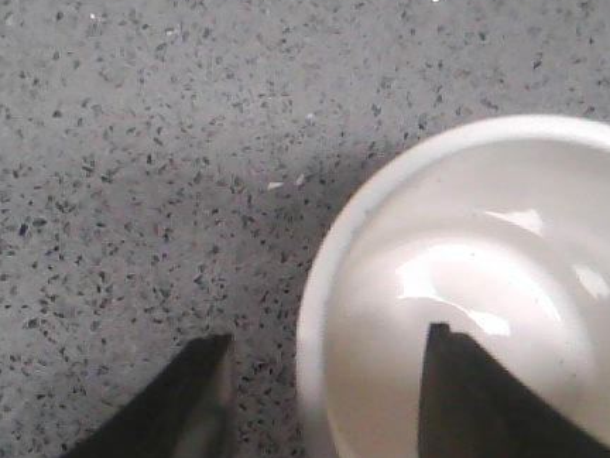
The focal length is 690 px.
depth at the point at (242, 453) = 19.8 centimetres
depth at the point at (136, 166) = 21.6 centimetres
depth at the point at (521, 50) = 22.8 centimetres
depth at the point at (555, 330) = 20.7 centimetres
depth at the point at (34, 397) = 20.0 centimetres
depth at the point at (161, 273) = 20.8 centimetres
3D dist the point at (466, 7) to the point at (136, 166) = 12.1 centimetres
